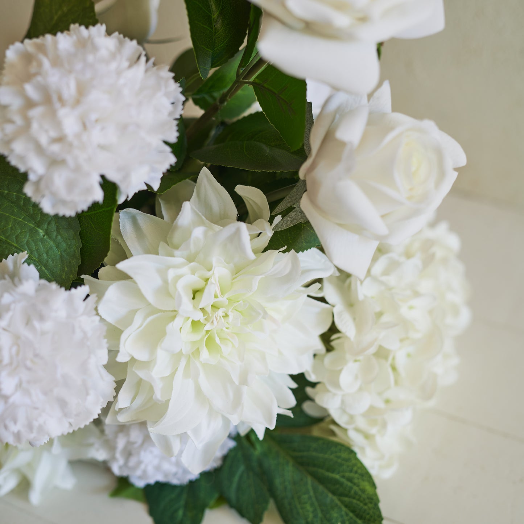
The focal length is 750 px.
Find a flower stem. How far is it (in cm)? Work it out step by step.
Position in the image: (227, 95)
Opposite edges: (187, 138), (261, 58)
Span in the image = √((261 − 187)² + (138 − 58)²) = 109 px
Actual span ≈ 6.4 cm
Distance = focal length × actual span / span in the image = 750 × 6.4 / 109 = 44.0 cm
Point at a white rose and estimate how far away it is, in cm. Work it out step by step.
Position in the image: (374, 176)
Opposite edges: (334, 263), (402, 115)
Span in the image = √((402 − 334)² + (263 − 115)²) = 163 px
Actual span ≈ 8.0 cm
Distance = focal length × actual span / span in the image = 750 × 8.0 / 163 = 36.8 cm
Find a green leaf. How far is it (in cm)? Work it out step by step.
Position in the image: (251, 147)
Opposite edges: (194, 151), (305, 153)
Span in the image = √((305 − 194)² + (153 − 151)²) = 111 px
Actual span ≈ 6.4 cm
Distance = focal length × actual span / span in the image = 750 × 6.4 / 111 = 43.2 cm
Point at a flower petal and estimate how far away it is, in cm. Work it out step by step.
Position in the image: (320, 57)
Opposite edges: (259, 37), (378, 76)
Span in the image = √((378 − 259)² + (76 − 37)²) = 125 px
Actual span ≈ 5.6 cm
Distance = focal length × actual span / span in the image = 750 × 5.6 / 125 = 33.6 cm
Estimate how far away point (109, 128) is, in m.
0.338
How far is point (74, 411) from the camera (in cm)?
37.8
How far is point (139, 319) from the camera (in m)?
0.400
